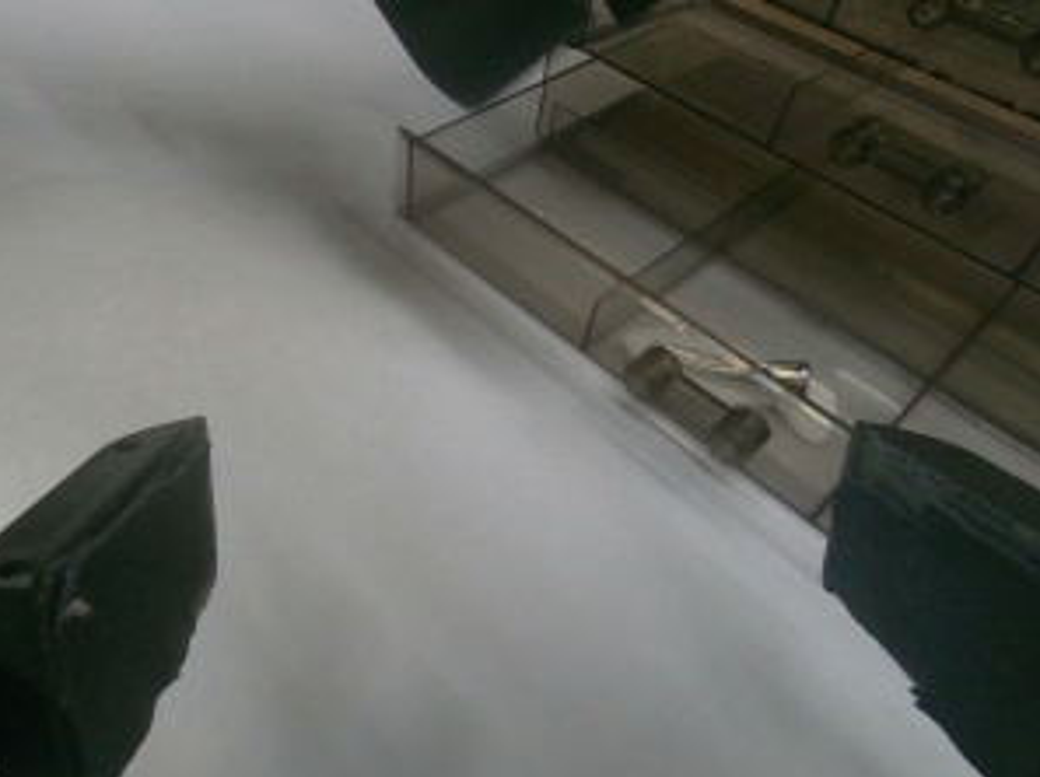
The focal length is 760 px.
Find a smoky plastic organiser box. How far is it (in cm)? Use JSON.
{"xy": [828, 218], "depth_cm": 21.3}
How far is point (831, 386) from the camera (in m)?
0.21
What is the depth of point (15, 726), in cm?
6.3
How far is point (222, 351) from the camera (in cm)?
19.8
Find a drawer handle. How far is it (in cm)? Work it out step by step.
Location: (863, 145)
Edges: (837, 134), (969, 198)
Span in the image = √((969 − 837)² + (198 − 134)²) = 147 px
Physical span ≈ 3.6 cm
Distance = focal length × physical span ÷ span in the image = 760 × 3.6 ÷ 147 = 18.6 cm
